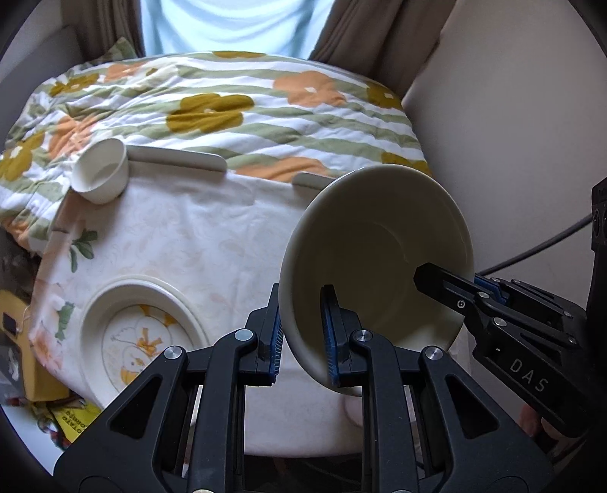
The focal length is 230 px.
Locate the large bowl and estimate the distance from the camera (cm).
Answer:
(375, 261), 14.1 cm

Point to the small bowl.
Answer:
(102,174)

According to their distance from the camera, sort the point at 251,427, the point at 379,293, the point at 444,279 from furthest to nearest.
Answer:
the point at 251,427 > the point at 379,293 > the point at 444,279

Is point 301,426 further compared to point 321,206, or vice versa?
point 301,426

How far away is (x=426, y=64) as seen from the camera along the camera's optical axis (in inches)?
34.65

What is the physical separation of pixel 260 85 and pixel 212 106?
240mm

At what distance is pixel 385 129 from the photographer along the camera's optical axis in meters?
0.832

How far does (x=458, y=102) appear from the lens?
71.5 cm

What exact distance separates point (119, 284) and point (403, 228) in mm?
277

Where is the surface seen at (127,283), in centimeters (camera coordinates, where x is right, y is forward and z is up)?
(-19.5, 19.8, -5.2)

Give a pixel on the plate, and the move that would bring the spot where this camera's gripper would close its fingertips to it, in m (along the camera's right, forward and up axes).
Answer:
[140, 333], offset (-0.189, 0.072, -0.079)

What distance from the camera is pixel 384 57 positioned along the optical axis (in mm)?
948

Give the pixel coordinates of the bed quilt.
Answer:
[235, 110]

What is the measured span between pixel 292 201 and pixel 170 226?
17.9cm

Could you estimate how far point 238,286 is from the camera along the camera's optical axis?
0.886ft

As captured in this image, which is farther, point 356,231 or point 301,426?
point 301,426

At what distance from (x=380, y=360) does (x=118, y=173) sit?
1.245ft

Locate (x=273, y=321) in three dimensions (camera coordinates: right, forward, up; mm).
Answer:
(-12, 86, -33)

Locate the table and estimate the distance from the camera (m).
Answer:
(212, 235), 0.291 m

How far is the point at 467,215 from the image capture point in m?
0.692

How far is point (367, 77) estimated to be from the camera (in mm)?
1030

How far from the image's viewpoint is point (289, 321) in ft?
0.284
